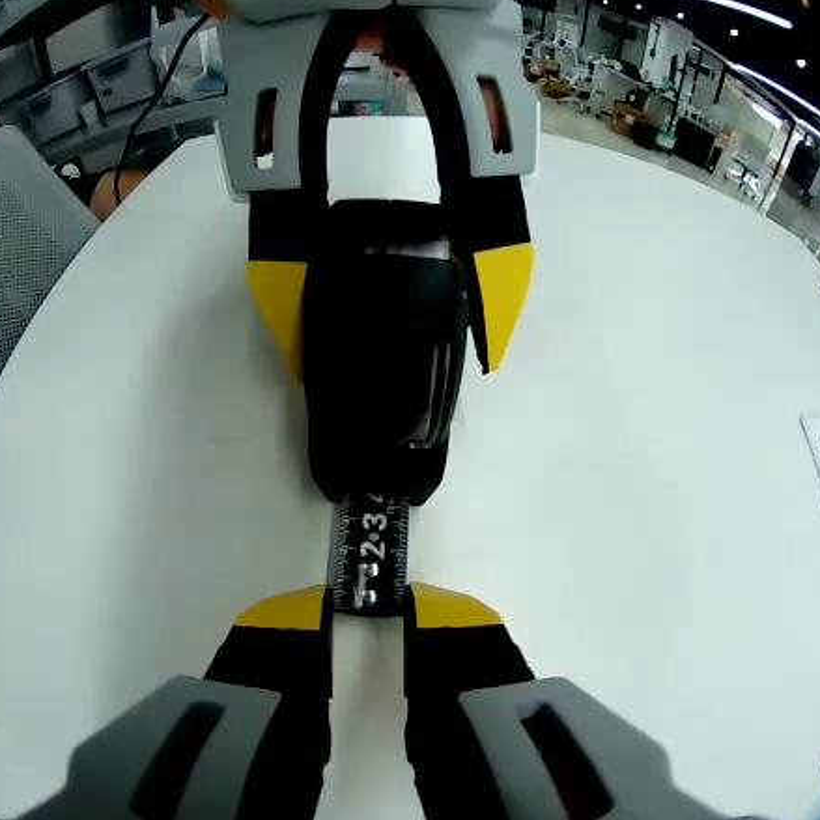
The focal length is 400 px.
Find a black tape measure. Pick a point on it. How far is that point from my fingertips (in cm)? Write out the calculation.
Where the fingertips would meet: pixel (382, 583), depth ~ 12.5 cm
Black tape measure: pixel (370, 529), depth ~ 12.3 cm
Ahead = object depth - fingertip depth = 12.3 - 12.5 = -0.2 cm
Right of the fingertips ~ -0.4 cm
Down from the fingertips ~ -2.1 cm
Distance = sqrt(ahead**2 + right**2 + down**2) = sqrt((-0.2)**2 + (-0.4)**2 + (-2.1)**2) = 2.1 cm
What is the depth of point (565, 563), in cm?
12.7
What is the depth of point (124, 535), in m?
0.133
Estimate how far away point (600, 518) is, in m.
0.136
